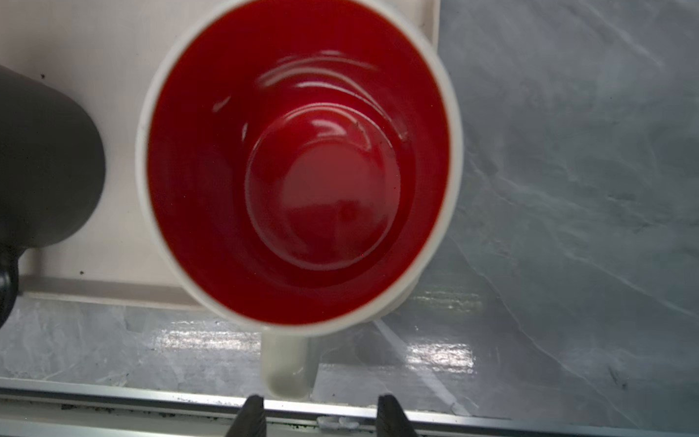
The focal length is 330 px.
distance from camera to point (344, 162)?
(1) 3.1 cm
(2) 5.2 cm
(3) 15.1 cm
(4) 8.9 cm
(3) 15.1 cm
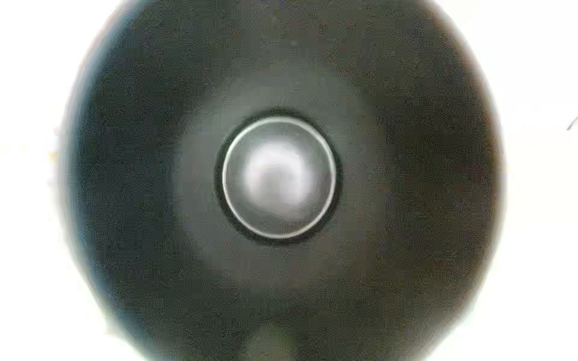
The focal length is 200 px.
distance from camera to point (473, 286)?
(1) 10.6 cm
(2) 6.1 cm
(2) 6.1 cm
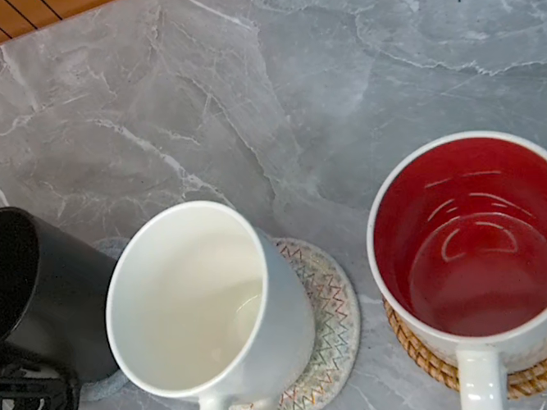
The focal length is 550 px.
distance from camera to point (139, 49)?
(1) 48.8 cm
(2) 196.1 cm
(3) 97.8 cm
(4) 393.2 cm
(1) 48.8 cm
